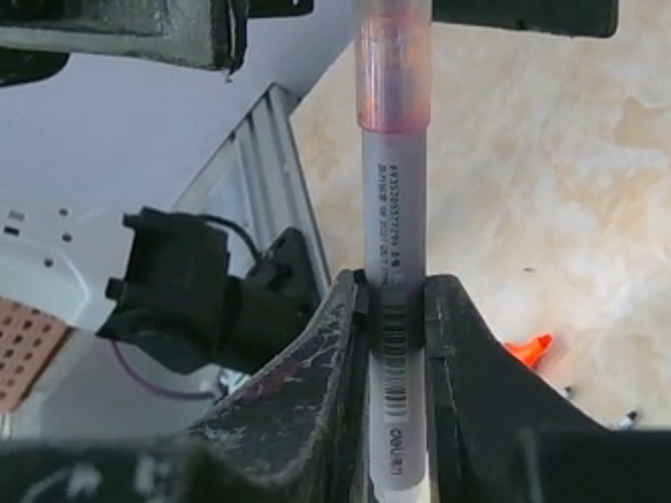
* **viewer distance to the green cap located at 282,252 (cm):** green cap not visible
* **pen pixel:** 393,217
